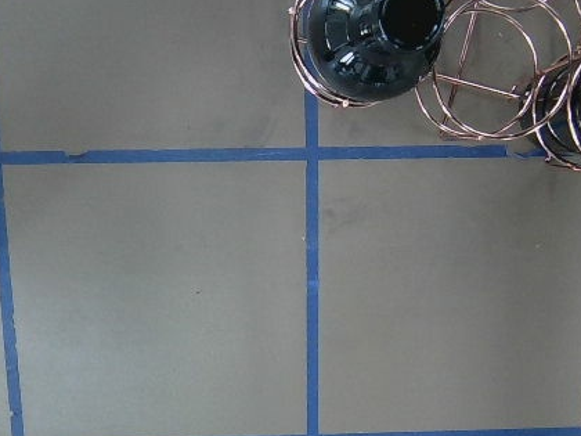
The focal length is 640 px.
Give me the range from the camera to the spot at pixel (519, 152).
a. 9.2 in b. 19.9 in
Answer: b
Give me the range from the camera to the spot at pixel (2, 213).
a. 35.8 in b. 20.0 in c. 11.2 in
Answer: b
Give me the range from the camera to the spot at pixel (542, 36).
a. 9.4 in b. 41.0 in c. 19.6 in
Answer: c
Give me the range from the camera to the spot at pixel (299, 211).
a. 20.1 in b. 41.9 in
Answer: a
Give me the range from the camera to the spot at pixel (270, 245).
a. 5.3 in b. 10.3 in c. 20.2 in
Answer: c
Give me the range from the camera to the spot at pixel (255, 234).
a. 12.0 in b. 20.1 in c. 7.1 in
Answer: b
